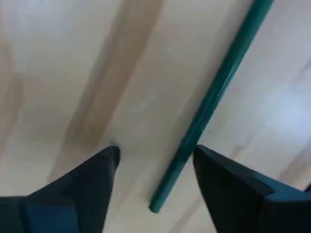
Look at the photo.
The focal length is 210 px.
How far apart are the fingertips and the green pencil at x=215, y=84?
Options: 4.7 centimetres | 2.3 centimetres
4.7 centimetres
